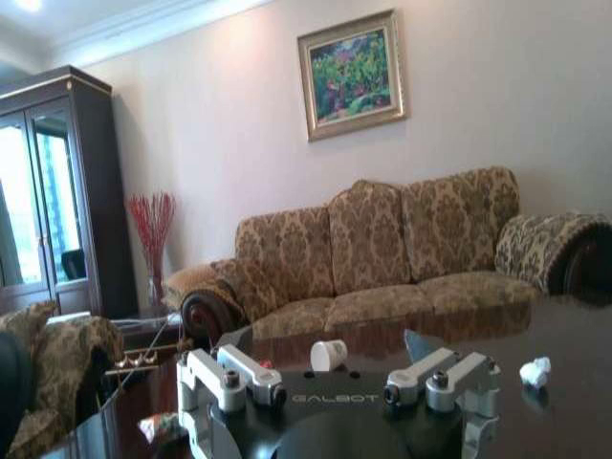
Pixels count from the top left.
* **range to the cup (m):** 0.88
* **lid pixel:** Not in frame
